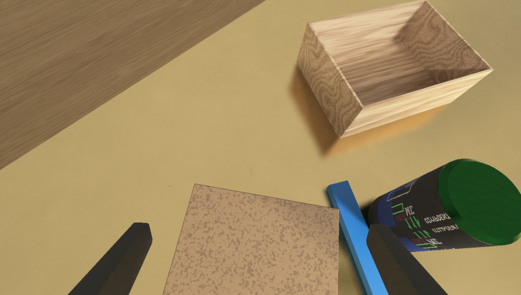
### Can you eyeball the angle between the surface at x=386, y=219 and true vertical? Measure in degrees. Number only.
0

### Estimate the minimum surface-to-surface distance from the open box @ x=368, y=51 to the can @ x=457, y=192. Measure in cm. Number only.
9

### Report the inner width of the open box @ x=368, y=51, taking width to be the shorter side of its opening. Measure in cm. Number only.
14

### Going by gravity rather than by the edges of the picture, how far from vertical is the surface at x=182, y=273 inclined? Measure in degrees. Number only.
90

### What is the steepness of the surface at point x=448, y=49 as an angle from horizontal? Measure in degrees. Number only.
90

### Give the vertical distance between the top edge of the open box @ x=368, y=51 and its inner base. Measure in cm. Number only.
7

